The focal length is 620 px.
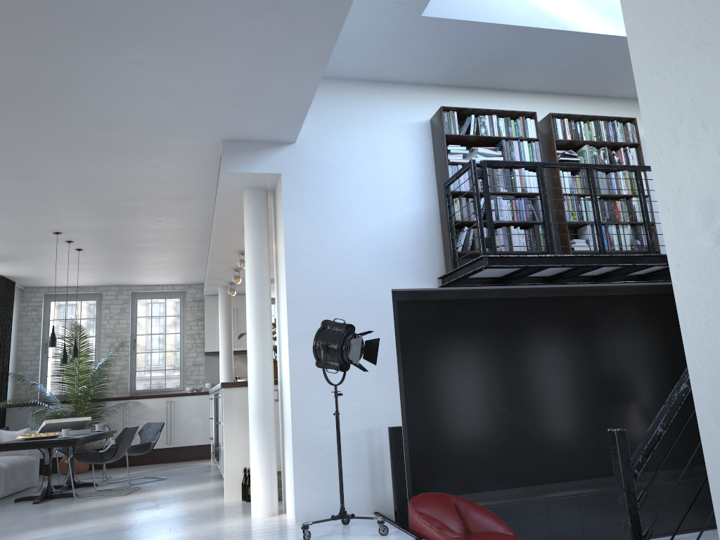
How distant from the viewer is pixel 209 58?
4.31 m

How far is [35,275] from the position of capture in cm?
1064

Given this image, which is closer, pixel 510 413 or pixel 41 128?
pixel 41 128

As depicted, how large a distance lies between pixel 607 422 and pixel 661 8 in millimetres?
5750

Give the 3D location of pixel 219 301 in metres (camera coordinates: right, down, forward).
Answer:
(-2.51, 1.01, 11.15)

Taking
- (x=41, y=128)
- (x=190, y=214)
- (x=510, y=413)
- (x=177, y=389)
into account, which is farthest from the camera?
(x=177, y=389)

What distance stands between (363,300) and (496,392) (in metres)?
1.56

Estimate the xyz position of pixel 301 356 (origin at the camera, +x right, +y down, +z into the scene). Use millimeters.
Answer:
(-501, 960, 5380)

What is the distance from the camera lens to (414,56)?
19.1 ft

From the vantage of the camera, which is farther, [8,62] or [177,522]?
[177,522]

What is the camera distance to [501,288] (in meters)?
6.16

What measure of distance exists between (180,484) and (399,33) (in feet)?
20.1

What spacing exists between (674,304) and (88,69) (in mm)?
6032

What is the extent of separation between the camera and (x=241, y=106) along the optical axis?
5.04m

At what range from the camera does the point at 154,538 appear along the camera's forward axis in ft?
15.8

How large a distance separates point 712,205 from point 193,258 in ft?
32.0

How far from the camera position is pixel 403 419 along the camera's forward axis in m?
5.59

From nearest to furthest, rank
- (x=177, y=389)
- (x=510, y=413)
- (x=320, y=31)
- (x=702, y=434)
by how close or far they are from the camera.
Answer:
(x=702, y=434)
(x=320, y=31)
(x=510, y=413)
(x=177, y=389)

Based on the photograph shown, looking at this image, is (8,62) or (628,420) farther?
(628,420)

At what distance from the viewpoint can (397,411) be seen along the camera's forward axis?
548 cm

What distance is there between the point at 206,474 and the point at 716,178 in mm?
8995

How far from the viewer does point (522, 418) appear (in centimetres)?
590

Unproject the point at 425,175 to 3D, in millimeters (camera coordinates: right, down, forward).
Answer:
(645, -683, 6116)
